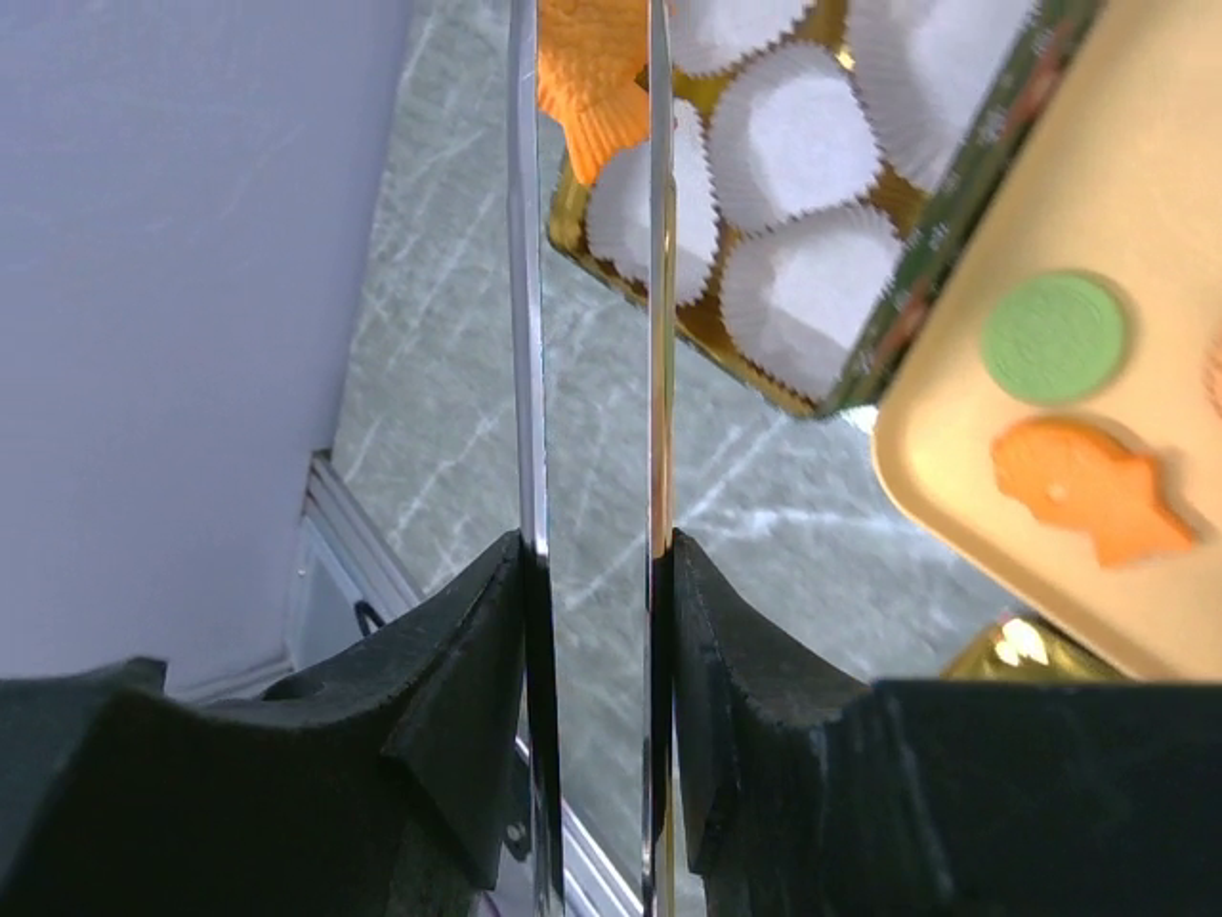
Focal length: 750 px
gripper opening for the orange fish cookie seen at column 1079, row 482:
3.2 centimeters
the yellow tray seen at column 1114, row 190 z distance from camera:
23.8 centimeters
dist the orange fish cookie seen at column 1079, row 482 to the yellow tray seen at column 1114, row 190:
9.4 centimeters
